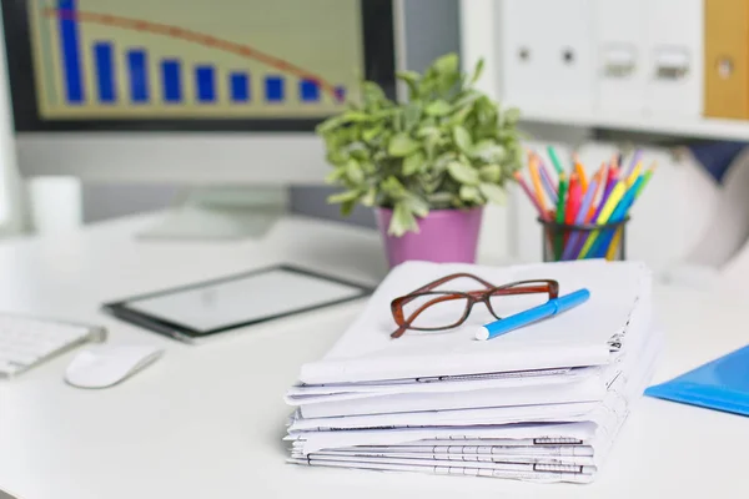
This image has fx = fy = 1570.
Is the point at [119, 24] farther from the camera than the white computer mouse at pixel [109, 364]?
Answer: Yes.
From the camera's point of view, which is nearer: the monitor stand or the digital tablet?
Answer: digital tablet
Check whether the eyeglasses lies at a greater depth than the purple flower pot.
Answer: No.
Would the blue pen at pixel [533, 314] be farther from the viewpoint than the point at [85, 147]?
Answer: No.
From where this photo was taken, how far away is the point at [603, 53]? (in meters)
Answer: 1.73
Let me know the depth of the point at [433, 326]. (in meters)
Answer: 1.23
